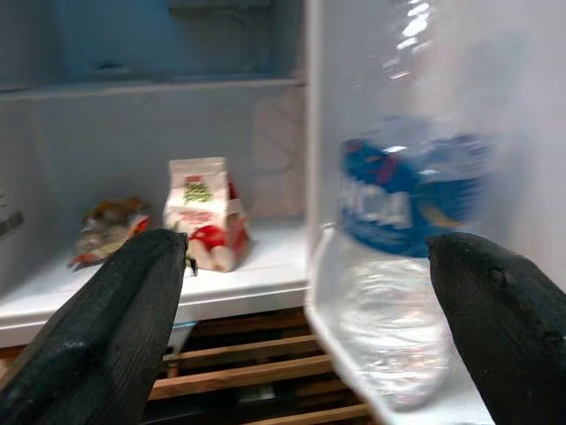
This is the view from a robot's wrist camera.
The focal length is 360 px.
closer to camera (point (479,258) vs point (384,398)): point (479,258)
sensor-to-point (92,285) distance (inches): 3
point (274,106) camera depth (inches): 19
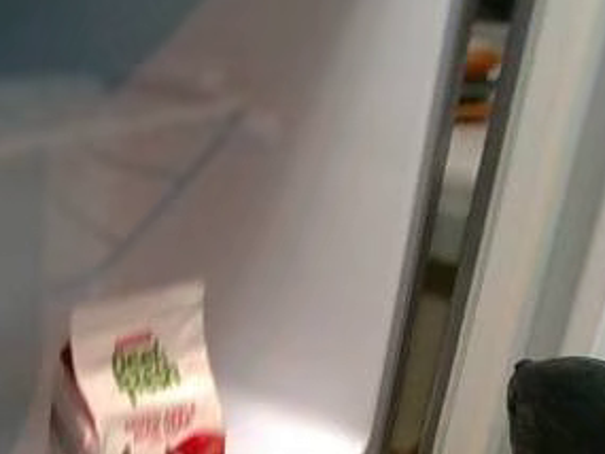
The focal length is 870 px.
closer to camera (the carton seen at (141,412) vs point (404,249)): carton seen at (141,412)
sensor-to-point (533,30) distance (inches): 17
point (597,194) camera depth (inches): 16
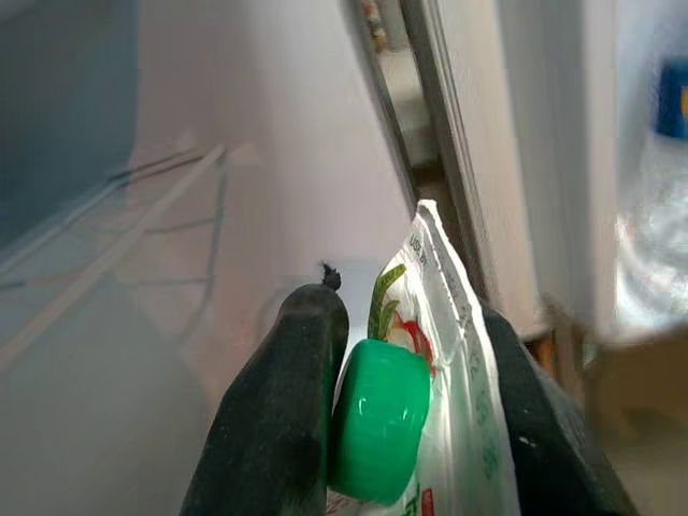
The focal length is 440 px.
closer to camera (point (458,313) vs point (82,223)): point (458,313)
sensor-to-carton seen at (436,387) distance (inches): 3
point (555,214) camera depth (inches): 8
